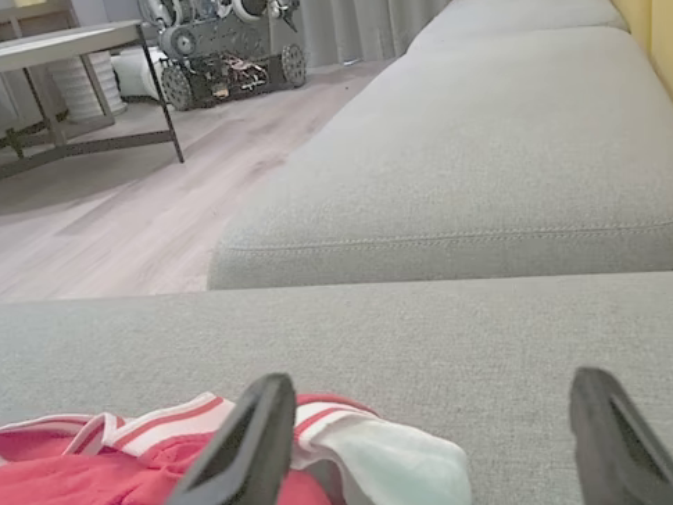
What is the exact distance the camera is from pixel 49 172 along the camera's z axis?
2772mm

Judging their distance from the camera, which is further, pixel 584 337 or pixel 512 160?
pixel 512 160

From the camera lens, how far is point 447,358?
0.384 meters

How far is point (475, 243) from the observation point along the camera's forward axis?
664 millimetres

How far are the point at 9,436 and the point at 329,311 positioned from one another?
213mm

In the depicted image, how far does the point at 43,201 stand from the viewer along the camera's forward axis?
7.887 ft

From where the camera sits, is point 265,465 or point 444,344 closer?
point 265,465

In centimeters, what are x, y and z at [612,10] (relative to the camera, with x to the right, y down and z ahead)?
(73.5, -64.4, 182.5)

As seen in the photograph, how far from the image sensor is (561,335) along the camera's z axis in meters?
0.385

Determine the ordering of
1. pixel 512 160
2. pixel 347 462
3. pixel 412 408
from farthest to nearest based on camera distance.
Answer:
pixel 512 160
pixel 412 408
pixel 347 462

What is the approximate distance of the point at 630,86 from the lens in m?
0.973

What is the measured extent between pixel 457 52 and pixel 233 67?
2.259 metres

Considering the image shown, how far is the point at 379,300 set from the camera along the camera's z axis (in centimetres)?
49.1

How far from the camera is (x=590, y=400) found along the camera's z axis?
9.3 cm

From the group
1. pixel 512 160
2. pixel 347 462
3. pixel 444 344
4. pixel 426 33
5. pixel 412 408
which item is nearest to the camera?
pixel 347 462

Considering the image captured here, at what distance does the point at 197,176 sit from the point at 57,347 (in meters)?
1.867

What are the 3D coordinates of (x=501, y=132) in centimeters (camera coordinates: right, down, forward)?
(19.8, -14.3, 82.4)

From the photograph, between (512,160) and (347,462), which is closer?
(347,462)

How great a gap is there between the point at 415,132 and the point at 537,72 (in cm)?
33.6

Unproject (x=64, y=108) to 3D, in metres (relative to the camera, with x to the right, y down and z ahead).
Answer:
(-1.190, -0.621, 3.284)

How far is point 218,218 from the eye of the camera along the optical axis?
1931mm

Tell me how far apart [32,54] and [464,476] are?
2309 mm

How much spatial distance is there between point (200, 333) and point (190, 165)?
2071 mm
